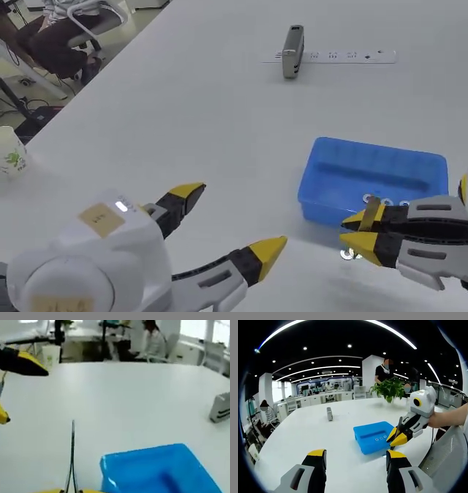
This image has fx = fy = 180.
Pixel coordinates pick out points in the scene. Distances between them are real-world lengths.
- Q: distance between point (212, 474) and point (175, 437)? Answer in a sentence.
- The distance is about 107mm.
- What distance separates point (78, 347) from the camera? Tell me briefly.
- Depth: 2993mm.
- Out of point (175, 437) and point (150, 354), which one is the farther away? Answer in a sentence.
- Point (150, 354) is the more distant one.
- What distance is point (212, 474) from the camera at? Tell me briefly.
- 248mm, roughly.
- How far from the camera would you say point (27, 460) is? Tell me briefly.
- Somewhere near 222mm.
